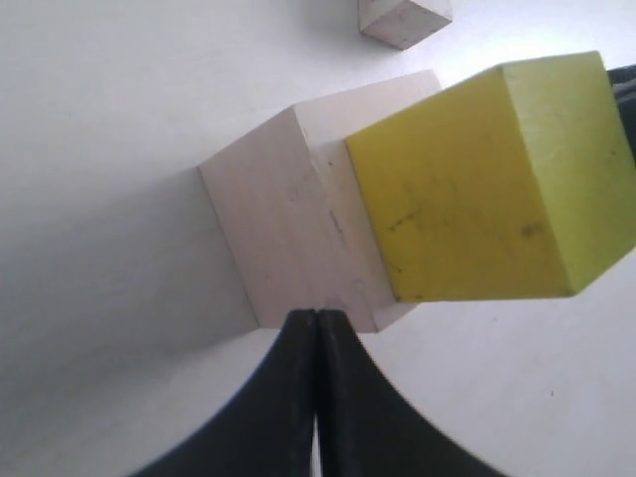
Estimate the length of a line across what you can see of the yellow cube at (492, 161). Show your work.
Physical span ~ 5.7 cm
Opposite edges: (468, 81), (534, 296)
Apparent span = sqrt((534 - 468)**2 + (296 - 81)**2) = 225 px
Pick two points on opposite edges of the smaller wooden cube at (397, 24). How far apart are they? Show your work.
Physical span ~ 5.0 cm
Opposite edges: (360, 24), (447, 24)
Apparent span = 447 - 360 = 87 px
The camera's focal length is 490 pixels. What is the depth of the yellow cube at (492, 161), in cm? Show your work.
Distance = focal length * physical span / apparent span = 490 * 5.7 / 225 = 12.4 cm
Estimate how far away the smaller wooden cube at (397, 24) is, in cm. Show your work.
Distance = focal length * physical span / apparent span = 490 * 5.0 / 87 = 28.2 cm
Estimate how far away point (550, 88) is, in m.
0.124
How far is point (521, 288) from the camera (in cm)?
12.8
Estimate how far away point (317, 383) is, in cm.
10.0
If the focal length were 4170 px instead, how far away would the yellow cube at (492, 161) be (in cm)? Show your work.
Distance = focal length * physical span / apparent span = 4170 * 5.7 / 225 = 105.6 cm
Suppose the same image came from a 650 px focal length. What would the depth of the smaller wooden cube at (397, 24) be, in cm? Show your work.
Distance = focal length * physical span / apparent span = 650 * 5.0 / 87 = 37.4 cm
